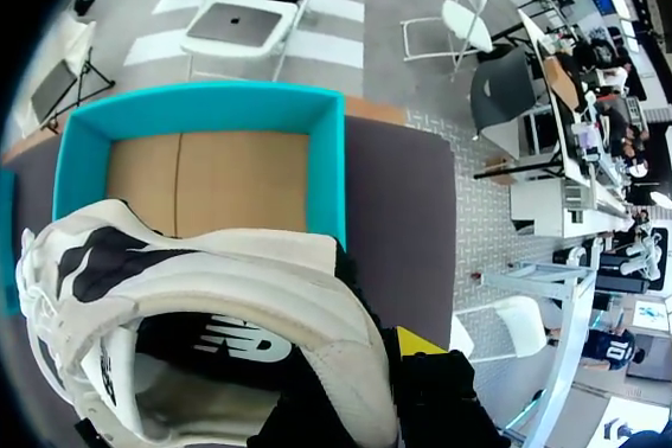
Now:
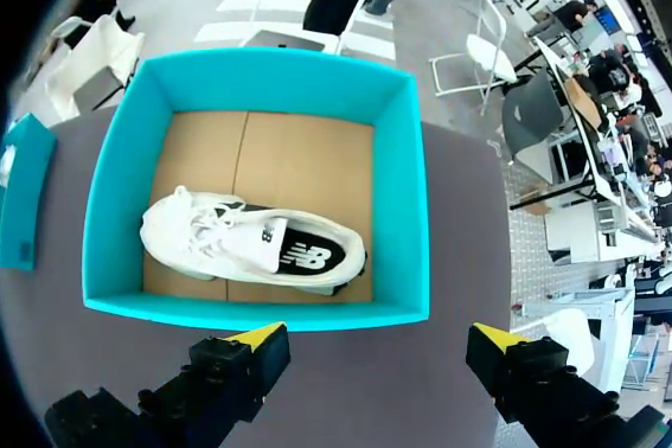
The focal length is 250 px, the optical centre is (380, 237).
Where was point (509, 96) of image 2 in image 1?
[481, 68]
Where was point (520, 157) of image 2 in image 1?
[486, 132]
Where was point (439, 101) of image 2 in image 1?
[406, 66]
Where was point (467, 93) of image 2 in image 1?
[438, 58]
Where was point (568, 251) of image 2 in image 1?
[532, 222]
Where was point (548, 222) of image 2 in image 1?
[513, 192]
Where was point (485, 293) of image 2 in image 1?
[425, 293]
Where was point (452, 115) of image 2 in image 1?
[418, 81]
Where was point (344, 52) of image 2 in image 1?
[307, 16]
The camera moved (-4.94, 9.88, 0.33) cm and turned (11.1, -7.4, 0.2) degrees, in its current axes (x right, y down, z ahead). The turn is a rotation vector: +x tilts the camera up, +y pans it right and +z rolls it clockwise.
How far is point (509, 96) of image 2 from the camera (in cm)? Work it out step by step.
Match in image 1: (481, 68)
Lens distortion: too large to triangulate
Depth by eye ≈ 107.5 cm
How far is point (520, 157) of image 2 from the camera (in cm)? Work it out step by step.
Match in image 1: (486, 132)
Lens distortion: too large to triangulate
Depth by eye ≈ 106.5 cm
